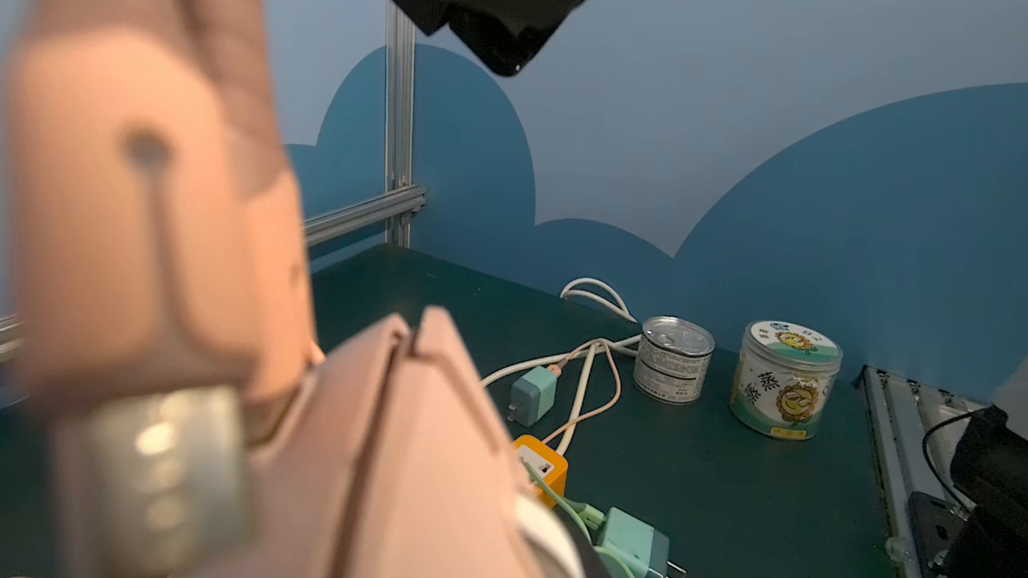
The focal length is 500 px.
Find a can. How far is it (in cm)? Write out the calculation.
Position in the image: (788, 363)
Opposite edges: (767, 434), (799, 324)
Span in the image = sqrt((799 - 767)^2 + (434 - 324)^2) = 115 px
Actual span ≈ 10.8 cm
Distance from the camera = focal length * actual span / span in the image = 500 * 10.8 / 115 = 47.0 cm
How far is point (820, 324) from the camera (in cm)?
61.9
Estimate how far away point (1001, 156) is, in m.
0.51
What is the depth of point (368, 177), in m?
0.82
